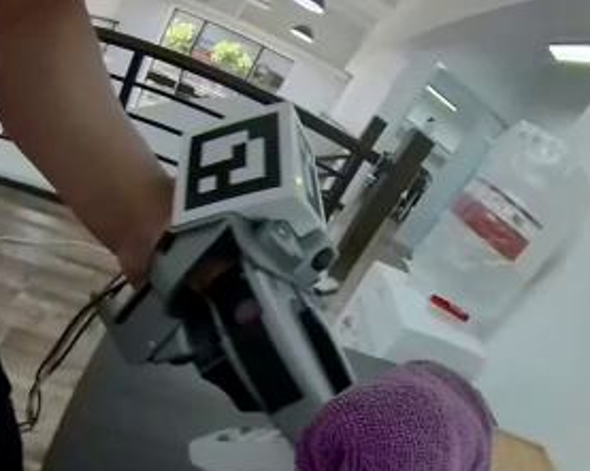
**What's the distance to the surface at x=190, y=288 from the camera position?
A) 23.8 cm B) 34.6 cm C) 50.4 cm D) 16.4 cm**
D)

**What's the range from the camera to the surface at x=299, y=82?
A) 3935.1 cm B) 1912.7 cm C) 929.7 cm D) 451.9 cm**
D)

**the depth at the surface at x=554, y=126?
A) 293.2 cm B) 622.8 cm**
A)

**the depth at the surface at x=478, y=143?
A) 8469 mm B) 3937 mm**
B)

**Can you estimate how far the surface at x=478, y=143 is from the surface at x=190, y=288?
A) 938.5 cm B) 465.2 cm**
B)

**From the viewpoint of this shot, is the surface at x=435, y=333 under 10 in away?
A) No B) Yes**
A)

